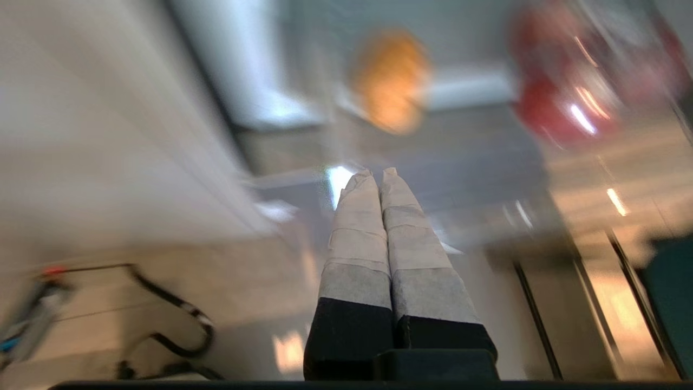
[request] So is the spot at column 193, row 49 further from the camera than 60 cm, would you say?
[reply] no
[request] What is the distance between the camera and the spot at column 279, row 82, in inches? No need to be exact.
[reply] 13
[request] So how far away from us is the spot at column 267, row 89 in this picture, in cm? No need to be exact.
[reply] 33
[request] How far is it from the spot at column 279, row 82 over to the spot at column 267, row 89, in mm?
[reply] 14
